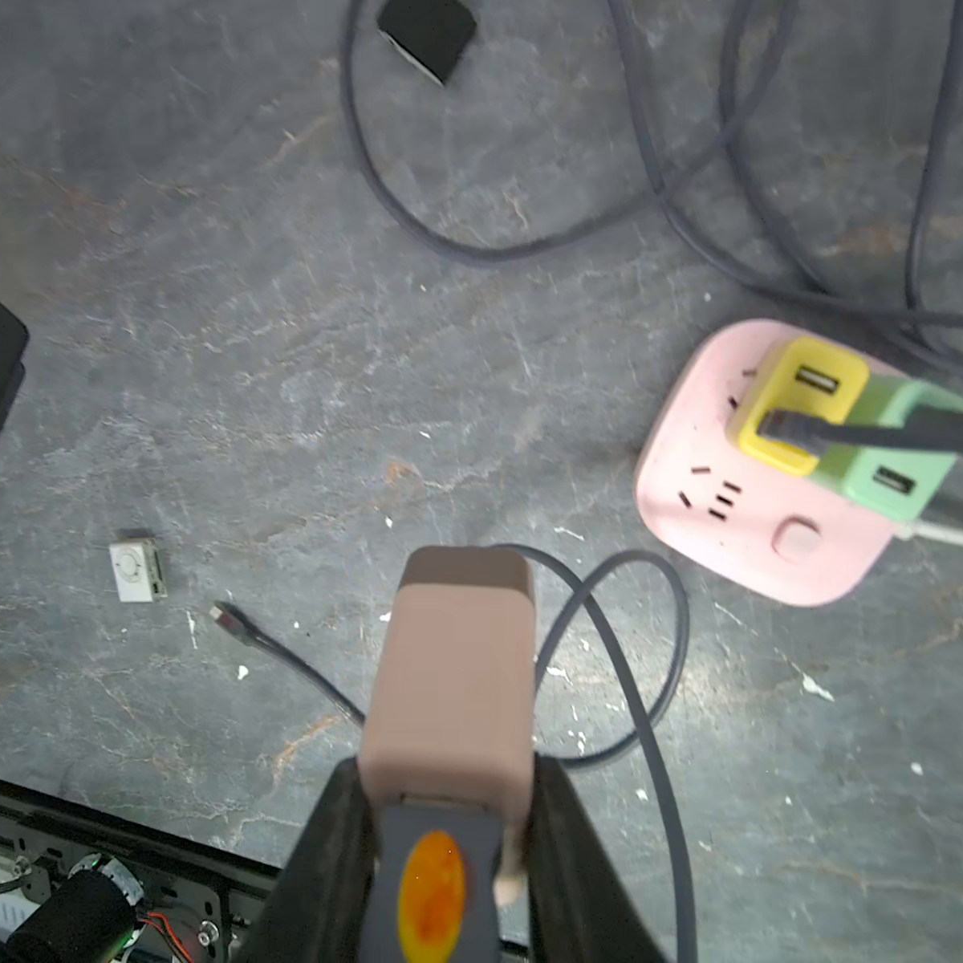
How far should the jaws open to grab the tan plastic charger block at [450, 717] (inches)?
1 in
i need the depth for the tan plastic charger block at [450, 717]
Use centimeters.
8 cm
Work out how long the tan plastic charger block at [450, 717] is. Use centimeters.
4 cm
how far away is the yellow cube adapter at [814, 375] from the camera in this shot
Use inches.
7 in
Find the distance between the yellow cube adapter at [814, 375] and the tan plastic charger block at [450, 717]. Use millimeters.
166 mm
